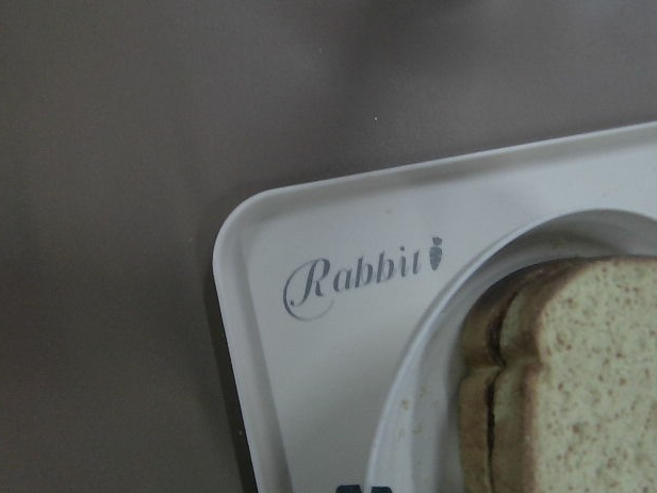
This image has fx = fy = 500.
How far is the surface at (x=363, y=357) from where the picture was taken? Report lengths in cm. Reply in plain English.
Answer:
The surface at (x=363, y=357) has a depth from the camera of 24.3 cm.
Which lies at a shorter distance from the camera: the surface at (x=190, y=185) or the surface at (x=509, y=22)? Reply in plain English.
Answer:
Measured from the camera, the closer of the surface at (x=190, y=185) and the surface at (x=509, y=22) is the surface at (x=190, y=185).
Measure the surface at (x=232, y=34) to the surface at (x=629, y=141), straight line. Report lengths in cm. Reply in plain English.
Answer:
The actual distance between the surface at (x=232, y=34) and the surface at (x=629, y=141) is close to 23.6 cm.
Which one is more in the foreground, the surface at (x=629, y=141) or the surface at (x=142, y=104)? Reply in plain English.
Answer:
Of the surface at (x=629, y=141) and the surface at (x=142, y=104), the camera is closer to the surface at (x=142, y=104).
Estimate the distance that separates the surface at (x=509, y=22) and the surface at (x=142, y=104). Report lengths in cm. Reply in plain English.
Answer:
The distance from the surface at (x=509, y=22) to the surface at (x=142, y=104) is 21.5 cm.
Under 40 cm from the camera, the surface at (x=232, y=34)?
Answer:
yes
